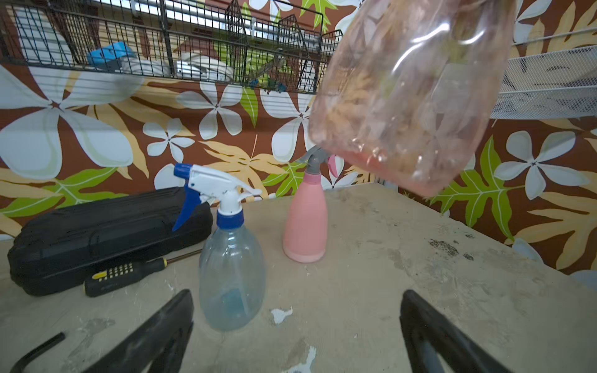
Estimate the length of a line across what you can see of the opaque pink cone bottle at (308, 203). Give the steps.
True size ≈ 6.1 cm
Edge pixels: (292, 201), (327, 207)
Size in pixels = √((327 - 292)² + (207 - 201)²) = 36 px
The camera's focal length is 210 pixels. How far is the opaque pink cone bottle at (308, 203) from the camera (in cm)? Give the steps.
Distance = focal length · true size / size in pixels = 210 · 6.1 / 36 = 35.6 cm
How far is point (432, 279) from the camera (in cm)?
37.0
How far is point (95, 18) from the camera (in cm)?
31.6
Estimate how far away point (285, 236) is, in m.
0.390
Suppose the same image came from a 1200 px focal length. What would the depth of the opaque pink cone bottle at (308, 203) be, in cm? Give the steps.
Distance = focal length · true size / size in pixels = 1200 · 6.1 / 36 = 203.3 cm
